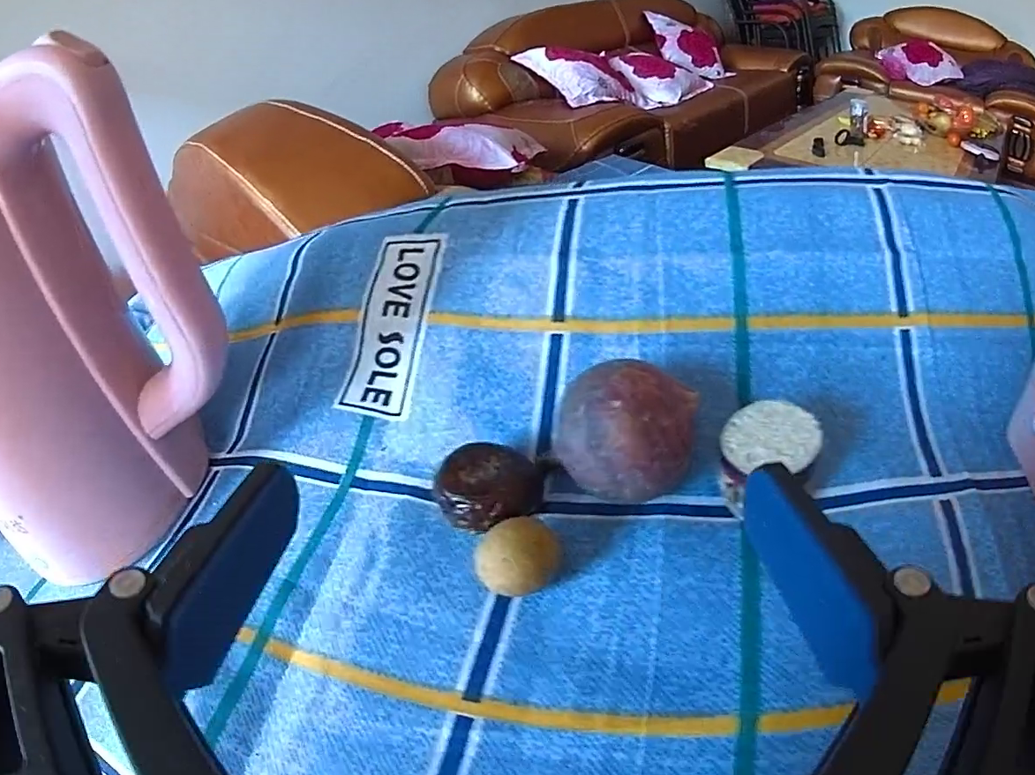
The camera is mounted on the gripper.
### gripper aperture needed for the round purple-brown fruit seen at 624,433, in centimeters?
About 4.5 centimeters.

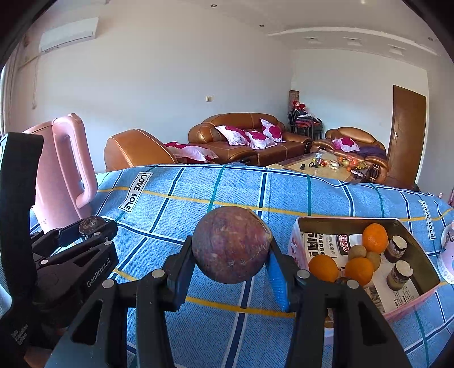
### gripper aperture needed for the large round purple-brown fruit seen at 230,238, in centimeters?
About 4.5 centimeters.

